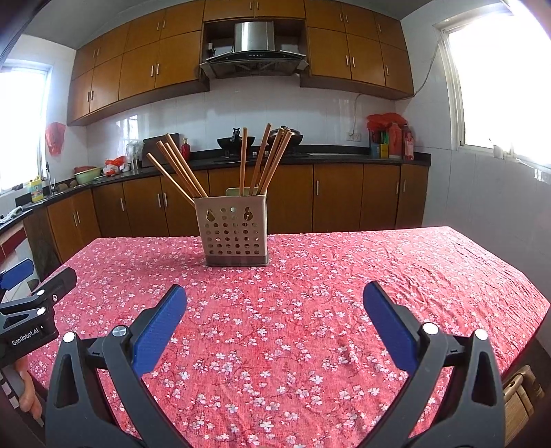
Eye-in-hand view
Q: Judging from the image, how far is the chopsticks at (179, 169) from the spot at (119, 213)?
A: A straight line from the chopsticks at (179, 169) to the spot at (119, 213) would be 157.3 cm long.
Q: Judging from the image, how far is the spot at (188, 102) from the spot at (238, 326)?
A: A straight line from the spot at (188, 102) to the spot at (238, 326) would be 208.6 cm long.
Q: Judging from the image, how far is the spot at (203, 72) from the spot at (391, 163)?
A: A straight line from the spot at (203, 72) to the spot at (391, 163) would be 173.5 cm long.
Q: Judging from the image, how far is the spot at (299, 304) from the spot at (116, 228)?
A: A straight line from the spot at (299, 304) to the spot at (116, 228) would be 181.0 cm long.
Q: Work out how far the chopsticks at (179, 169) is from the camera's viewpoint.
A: The distance between the lens and the chopsticks at (179, 169) is 32.1 cm.
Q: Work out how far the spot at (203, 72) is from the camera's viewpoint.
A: From the viewpoint of this photo, the spot at (203, 72) is 138.1 cm away.
